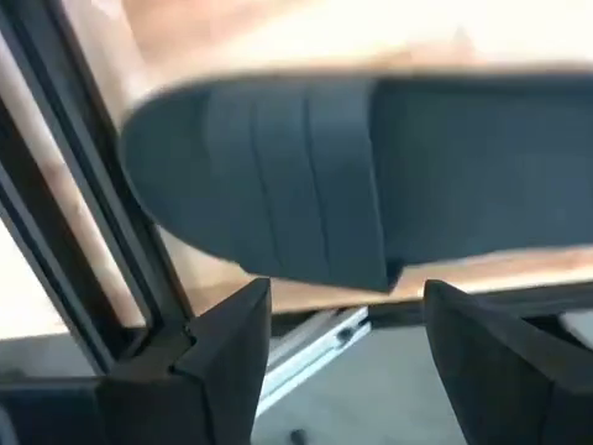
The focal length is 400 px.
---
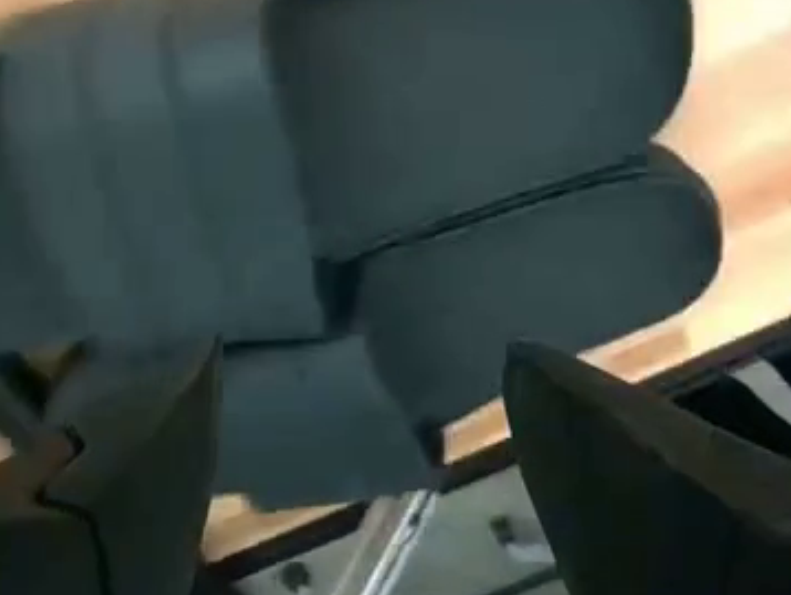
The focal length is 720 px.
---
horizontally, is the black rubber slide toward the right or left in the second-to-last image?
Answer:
right
